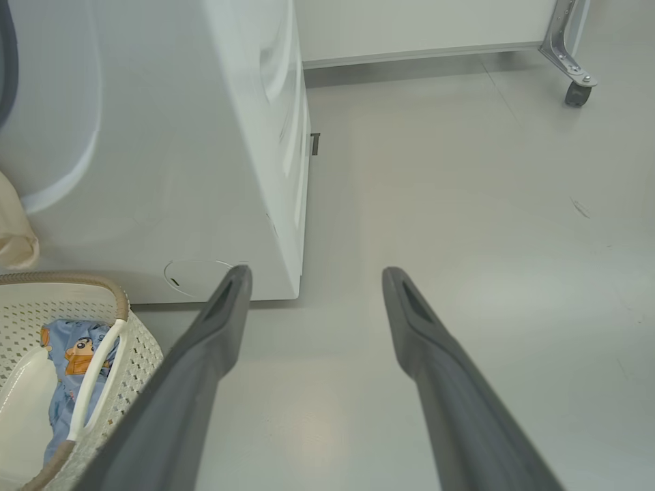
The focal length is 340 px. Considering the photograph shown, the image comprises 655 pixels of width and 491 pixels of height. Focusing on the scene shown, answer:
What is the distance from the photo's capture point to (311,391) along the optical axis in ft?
1.305

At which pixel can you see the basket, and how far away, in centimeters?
[24,278], 35.2 centimeters

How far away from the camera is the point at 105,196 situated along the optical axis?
0.288 meters

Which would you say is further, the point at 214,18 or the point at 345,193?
the point at 345,193

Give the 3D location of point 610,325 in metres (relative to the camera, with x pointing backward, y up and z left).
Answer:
(-0.426, -0.098, -0.343)

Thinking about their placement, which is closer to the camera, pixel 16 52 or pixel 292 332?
pixel 16 52

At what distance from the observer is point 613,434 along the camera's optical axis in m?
0.353

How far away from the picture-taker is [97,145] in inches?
9.72

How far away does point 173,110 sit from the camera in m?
0.228

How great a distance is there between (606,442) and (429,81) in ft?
2.536

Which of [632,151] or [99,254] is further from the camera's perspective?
[632,151]

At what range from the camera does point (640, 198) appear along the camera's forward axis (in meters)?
0.552

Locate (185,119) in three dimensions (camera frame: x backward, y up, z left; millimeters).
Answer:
(-233, 90, 101)

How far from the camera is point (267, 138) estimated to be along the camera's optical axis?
31.5 cm

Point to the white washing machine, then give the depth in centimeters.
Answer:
(175, 136), 24.4 centimeters

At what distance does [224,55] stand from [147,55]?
48 mm

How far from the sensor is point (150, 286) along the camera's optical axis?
1.356 ft

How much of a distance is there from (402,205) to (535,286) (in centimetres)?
22.4

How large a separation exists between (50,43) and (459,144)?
64.2 centimetres
